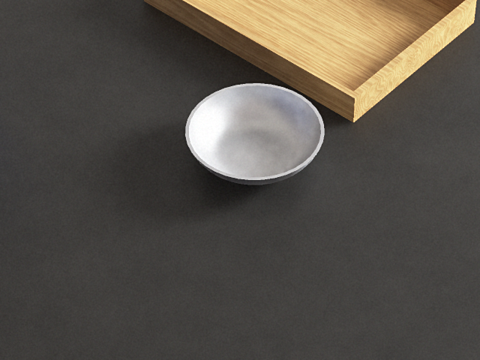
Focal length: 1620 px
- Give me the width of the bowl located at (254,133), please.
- ~12 cm
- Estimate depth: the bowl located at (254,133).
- ~141 cm
